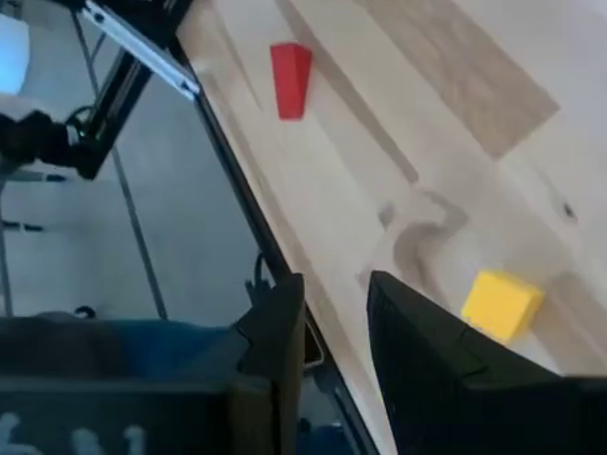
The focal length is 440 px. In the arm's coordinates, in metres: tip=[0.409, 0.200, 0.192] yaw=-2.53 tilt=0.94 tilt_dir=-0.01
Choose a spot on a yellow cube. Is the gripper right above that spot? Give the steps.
Yellow cube: pixel (505, 300)
Spot straight below the gripper: (571, 282)
Gap right in the image ~ -0.024 m
Gap up in the image ~ -0.009 m
Image right, in the arm's axes = (cos(yaw), sin(yaw)) = (cos(-2.53), sin(-2.53)) = (-0.819, -0.574)
Image up, in the arm's axes = (-sin(yaw), cos(yaw)) = (0.574, -0.819)
Move = gap right * image right + gap up * image up = -0.024 * (-0.819, -0.574) + (-0.009) * (0.574, -0.819) = (0.014, 0.021) m
Goal = tip + move = (0.409, 0.200) + (0.014, 0.021) = (0.423, 0.221) m
Length of the move = sqrt(0.014**2 + 0.021**2) = 0.025 m
Lined up (within 0.02 m)? 0.025 >= 0.02, so no
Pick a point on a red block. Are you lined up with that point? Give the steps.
Red block: pixel (292, 55)
Spot straight below the gripper: (571, 282)
Gap right in the image ~ -0.186 m
Gap up in the image ~ 0.191 m
Image right, in the arm's axes = (cos(yaw), sin(yaw)) = (cos(-2.53), sin(-2.53)) = (-0.819, -0.574)
Image up, in the arm's axes = (-sin(yaw), cos(yaw)) = (0.574, -0.819)
Move = gap right * image right + gap up * image up = -0.186 * (-0.819, -0.574) + 0.191 * (0.574, -0.819) = (0.262, -0.050) m
Goal = tip + move = (0.409, 0.200) + (0.262, -0.050) = (0.671, 0.150) m
Length of the move = sqrt(0.262**2 + (-0.050)**2) = 0.267 m
Lined up (within 0.02 m)? 0.267 >= 0.02, so no
